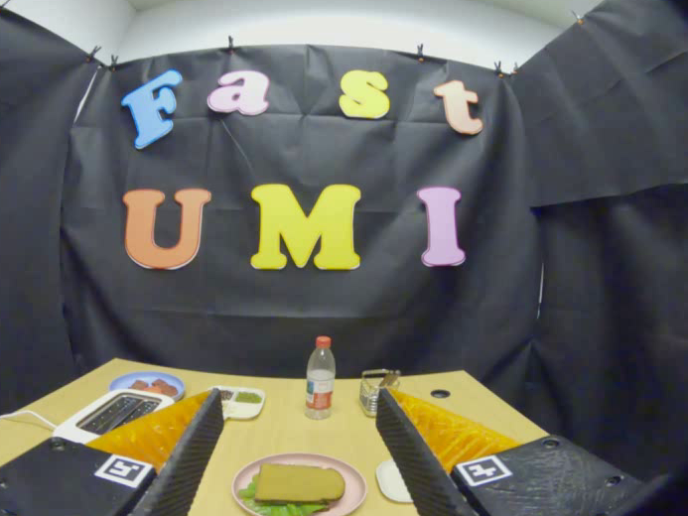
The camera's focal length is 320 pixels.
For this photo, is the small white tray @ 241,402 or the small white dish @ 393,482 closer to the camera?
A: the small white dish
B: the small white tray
A
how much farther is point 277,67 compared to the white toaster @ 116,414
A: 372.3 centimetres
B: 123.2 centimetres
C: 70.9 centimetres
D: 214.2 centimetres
C
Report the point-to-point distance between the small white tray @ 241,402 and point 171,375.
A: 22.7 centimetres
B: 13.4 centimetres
A
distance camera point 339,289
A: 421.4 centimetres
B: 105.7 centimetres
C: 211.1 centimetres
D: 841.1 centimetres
B
